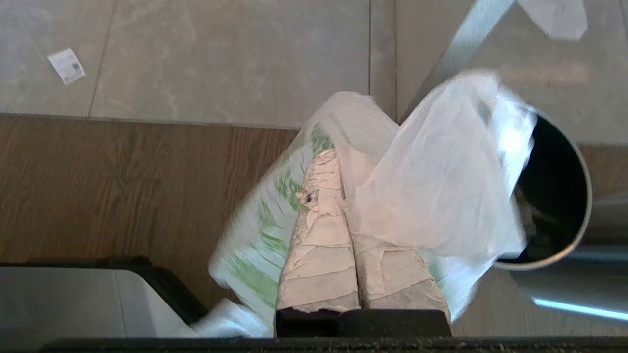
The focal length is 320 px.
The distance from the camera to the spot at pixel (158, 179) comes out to 66 cm.
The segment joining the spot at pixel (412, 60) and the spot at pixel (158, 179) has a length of 56 cm.
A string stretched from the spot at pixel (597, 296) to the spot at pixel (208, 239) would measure 67 cm.
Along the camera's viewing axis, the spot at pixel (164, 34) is 74 cm out.
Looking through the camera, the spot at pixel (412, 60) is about 59 cm away.
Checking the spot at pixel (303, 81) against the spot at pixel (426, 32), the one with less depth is the spot at pixel (426, 32).
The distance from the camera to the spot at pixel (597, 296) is 48 cm.
